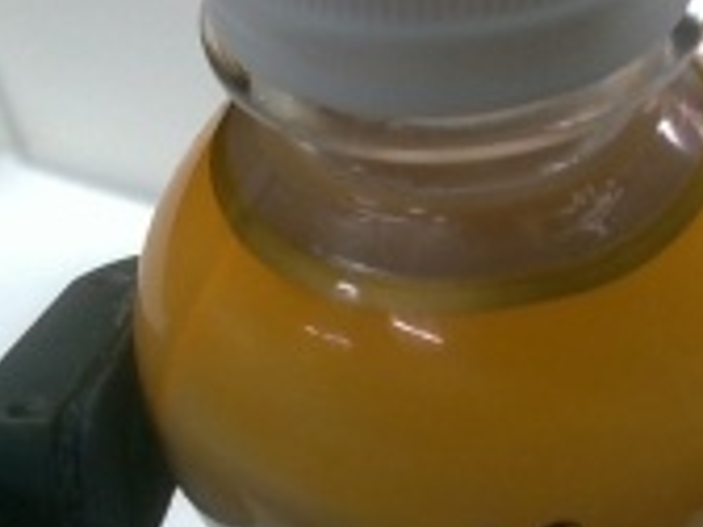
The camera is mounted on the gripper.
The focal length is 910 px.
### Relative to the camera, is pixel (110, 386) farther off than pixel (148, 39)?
No.

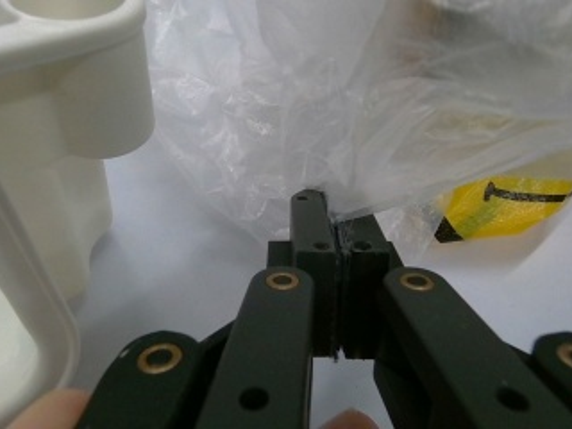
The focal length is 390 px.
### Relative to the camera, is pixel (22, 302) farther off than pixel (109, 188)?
No.

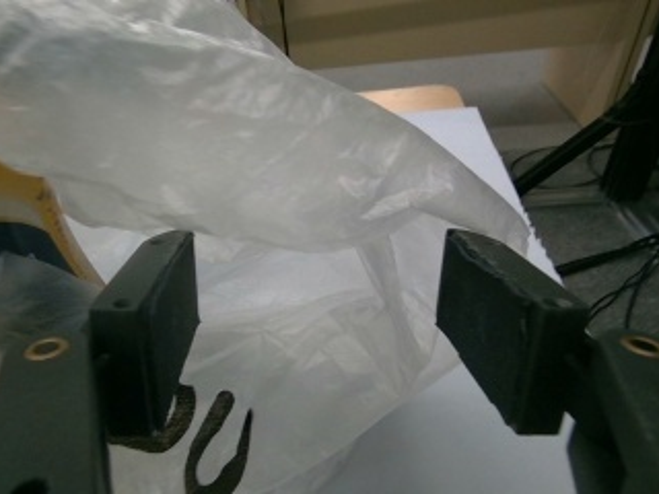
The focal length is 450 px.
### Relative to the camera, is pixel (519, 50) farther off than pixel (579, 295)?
Yes.

